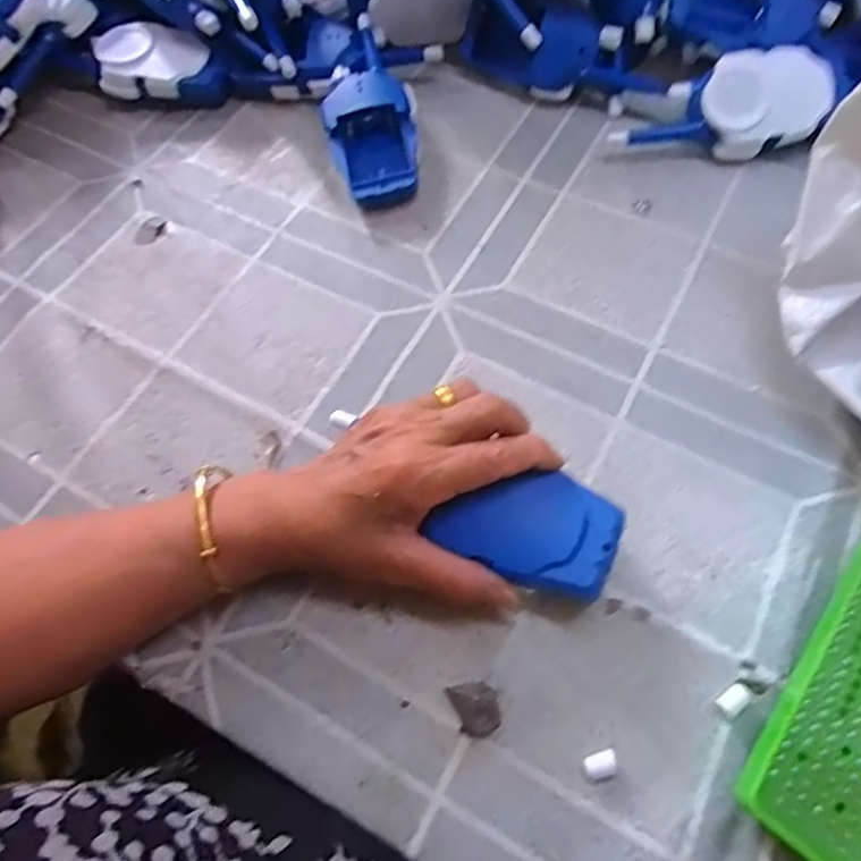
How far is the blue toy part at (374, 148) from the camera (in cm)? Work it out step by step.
Endpoints: (370, 69), (370, 210)
True span ≈ 10.3 cm
Apparent span = 210 - 69 = 141 px
Focal length ≈ 640 px
Depth = focal length × true span / apparent span = 640 × 10.3 / 141 = 46.8 cm
